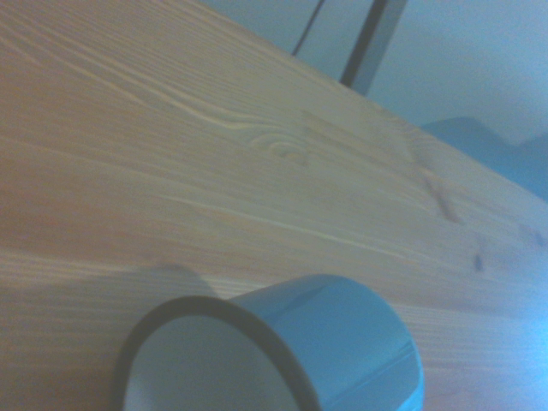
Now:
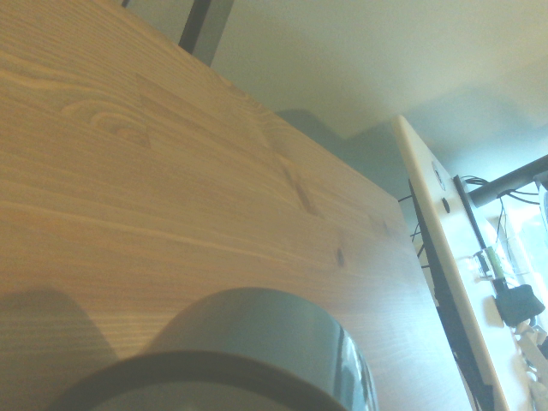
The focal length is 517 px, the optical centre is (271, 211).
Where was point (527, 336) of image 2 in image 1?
out of view
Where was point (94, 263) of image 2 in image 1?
[264, 249]
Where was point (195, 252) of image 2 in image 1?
[336, 247]
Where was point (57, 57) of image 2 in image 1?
[249, 105]
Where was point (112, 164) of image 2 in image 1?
[280, 180]
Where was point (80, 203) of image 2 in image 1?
[257, 207]
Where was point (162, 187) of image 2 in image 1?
[314, 196]
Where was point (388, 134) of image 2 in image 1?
out of view
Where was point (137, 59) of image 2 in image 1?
[304, 98]
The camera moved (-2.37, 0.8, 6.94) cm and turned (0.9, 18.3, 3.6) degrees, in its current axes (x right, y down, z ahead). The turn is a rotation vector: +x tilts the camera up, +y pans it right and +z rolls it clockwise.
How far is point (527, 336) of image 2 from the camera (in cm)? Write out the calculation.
Same point in image 1: out of view, so can't triangulate
Depth by eye ≈ 108.1 cm
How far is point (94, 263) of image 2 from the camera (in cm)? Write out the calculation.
Same point in image 1: (264, 249)
Lens distortion: small
Corrected for the turn = (264, 249) rotated by (-0.9, -18.3, -3.6) degrees = (95, 265)
Parallax in y = 265 − 263 = 2 px, too small to triangulate
Depth by eye ≈ 17.9 cm
